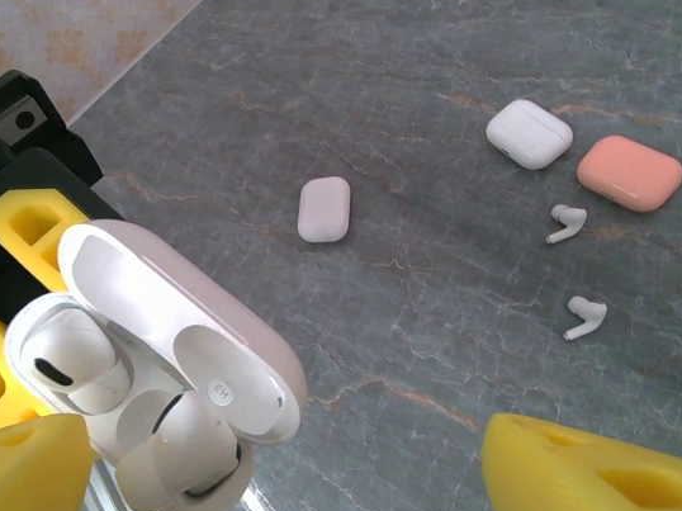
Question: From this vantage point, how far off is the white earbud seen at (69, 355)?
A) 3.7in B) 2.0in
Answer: A

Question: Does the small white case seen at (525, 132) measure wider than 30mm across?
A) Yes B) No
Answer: A

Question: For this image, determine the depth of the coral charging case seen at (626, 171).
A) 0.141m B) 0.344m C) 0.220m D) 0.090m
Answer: B

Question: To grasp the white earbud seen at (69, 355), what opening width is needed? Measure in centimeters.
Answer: 1.4cm

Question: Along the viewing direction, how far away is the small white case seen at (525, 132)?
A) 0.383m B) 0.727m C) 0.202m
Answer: A

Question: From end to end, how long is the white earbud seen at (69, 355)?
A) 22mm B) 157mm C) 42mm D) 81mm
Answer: A

